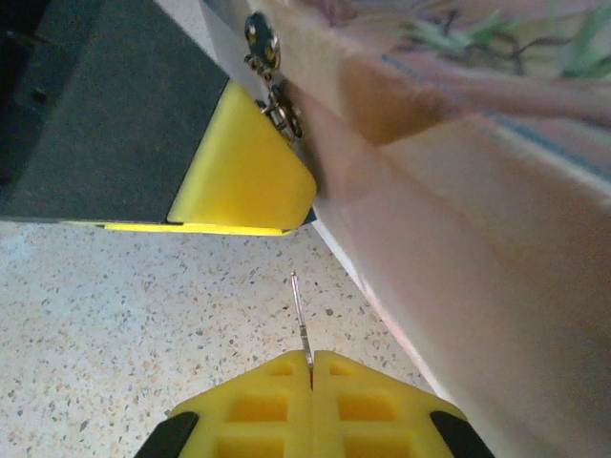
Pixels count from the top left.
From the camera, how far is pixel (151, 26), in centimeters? 8
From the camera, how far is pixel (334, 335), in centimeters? 17
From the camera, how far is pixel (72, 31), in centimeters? 8
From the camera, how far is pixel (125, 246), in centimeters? 25
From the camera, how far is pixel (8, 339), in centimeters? 24
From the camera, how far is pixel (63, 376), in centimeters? 21
